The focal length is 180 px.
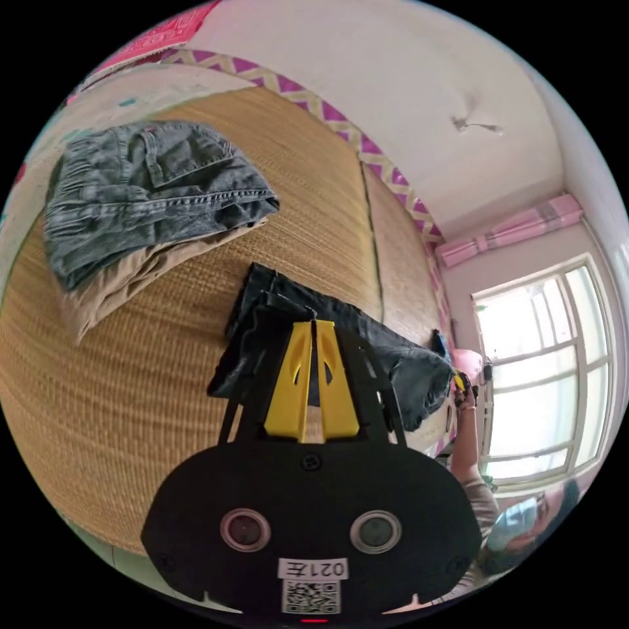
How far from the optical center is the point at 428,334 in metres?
1.250

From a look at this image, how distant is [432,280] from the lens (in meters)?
1.858

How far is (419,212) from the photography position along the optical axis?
2182mm

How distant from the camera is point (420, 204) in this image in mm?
2069

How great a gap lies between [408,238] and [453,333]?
1.518 meters

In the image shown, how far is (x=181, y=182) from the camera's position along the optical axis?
217 mm

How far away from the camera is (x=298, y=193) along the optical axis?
24.04 inches

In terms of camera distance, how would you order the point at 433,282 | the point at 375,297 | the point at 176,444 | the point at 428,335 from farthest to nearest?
the point at 433,282, the point at 428,335, the point at 375,297, the point at 176,444

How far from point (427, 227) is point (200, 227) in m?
3.139

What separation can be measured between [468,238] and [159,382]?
3.444m

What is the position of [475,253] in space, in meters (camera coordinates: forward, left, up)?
(2.056, -2.393, 1.004)

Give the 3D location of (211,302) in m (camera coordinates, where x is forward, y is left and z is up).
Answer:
(0.335, 0.213, 0.036)

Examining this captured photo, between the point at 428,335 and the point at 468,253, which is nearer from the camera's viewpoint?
the point at 428,335

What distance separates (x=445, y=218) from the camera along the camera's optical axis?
85.44 inches

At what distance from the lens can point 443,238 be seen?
2498 mm

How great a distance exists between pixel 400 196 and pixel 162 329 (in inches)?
111.32

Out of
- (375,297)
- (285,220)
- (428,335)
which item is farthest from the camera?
(428,335)

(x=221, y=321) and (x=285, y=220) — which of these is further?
(x=285, y=220)

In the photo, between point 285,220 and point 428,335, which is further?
point 428,335

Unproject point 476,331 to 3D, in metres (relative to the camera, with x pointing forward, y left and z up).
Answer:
(1.949, -2.182, -0.158)

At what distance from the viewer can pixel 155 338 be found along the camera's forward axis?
24.4 cm

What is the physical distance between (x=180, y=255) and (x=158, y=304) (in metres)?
0.109

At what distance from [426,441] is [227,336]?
4.299ft
